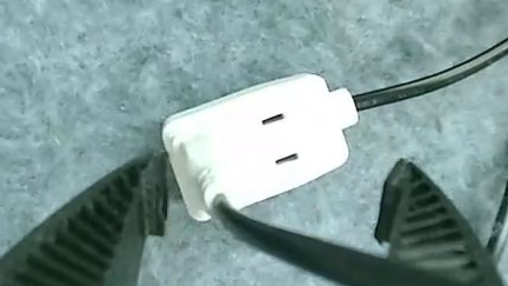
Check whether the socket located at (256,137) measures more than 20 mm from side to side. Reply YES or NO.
YES.

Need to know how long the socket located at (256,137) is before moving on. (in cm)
5.6 cm.

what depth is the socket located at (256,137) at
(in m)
0.147 m.

